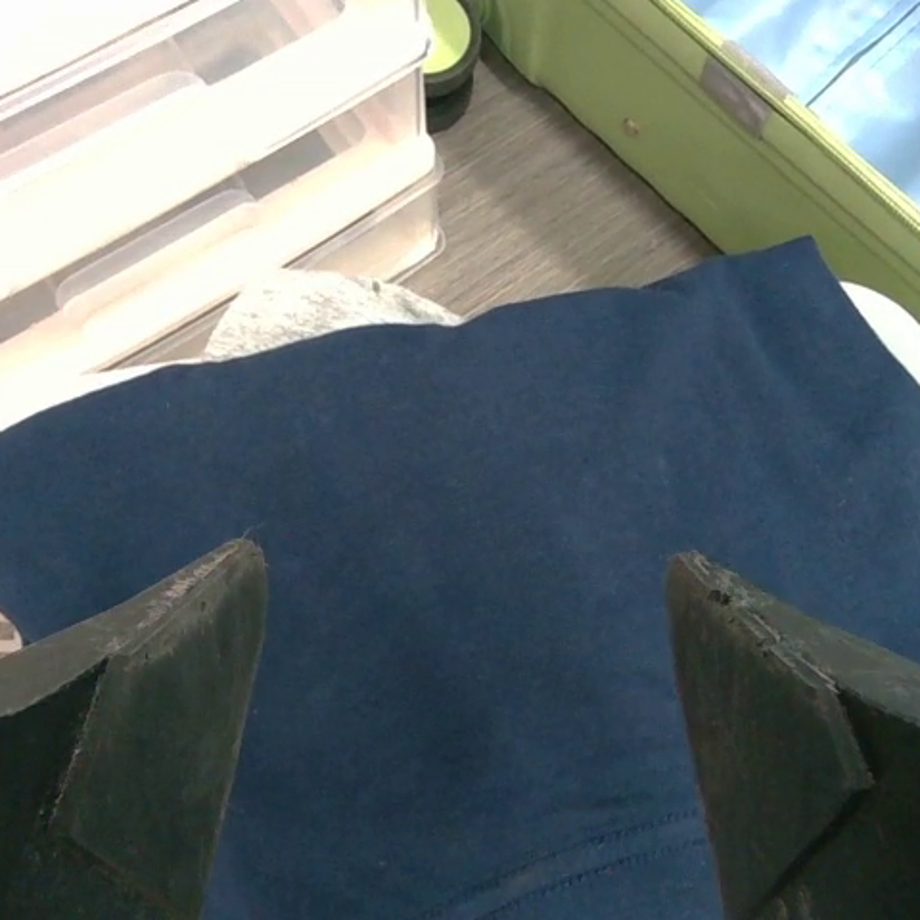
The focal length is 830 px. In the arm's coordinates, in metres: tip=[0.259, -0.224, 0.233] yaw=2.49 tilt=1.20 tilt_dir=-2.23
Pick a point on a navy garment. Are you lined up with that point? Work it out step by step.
Navy garment: at (474, 470)
Going straight down, the gripper lands at: (459, 619)
Gap right in the picture ~ 0.004 m
Gap up in the picture ~ 0.039 m
Picture right, in the arm's axes = (cos(yaw), sin(yaw)) = (cos(2.49), sin(2.49)) = (-0.795, 0.606)
Picture up, in the arm's axes = (-sin(yaw), cos(yaw)) = (-0.606, -0.795)
Move = gap right * picture right + gap up * picture up = 0.004 * (-0.795, 0.606) + 0.039 * (-0.606, -0.795) = (-0.027, -0.029) m
New position = tip + move = (0.259, -0.224) + (-0.027, -0.029) = (0.232, -0.253) m
Length of the move = sqrt((-0.027)**2 + (-0.029)**2) = 0.040 m
Lined up (within 0.02 m)? 0.040 >= 0.02, so no
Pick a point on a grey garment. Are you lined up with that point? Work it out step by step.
Grey garment: at (299, 305)
Going straight down, the gripper lands at: (459, 619)
Gap right in the picture ~ -0.049 m
Gap up in the picture ~ 0.095 m
Picture right, in the arm's axes = (cos(yaw), sin(yaw)) = (cos(2.49), sin(2.49)) = (-0.795, 0.606)
Picture up, in the arm's axes = (-sin(yaw), cos(yaw)) = (-0.606, -0.795)
Move = gap right * picture right + gap up * picture up = -0.049 * (-0.795, 0.606) + 0.095 * (-0.606, -0.795) = (-0.019, -0.105) m
New position = tip + move = (0.259, -0.224) + (-0.019, -0.105) = (0.240, -0.329) m
Length of the move = sqrt((-0.019)**2 + (-0.105)**2) = 0.107 m
Lined up (within 0.02 m)? 0.107 >= 0.02, so no
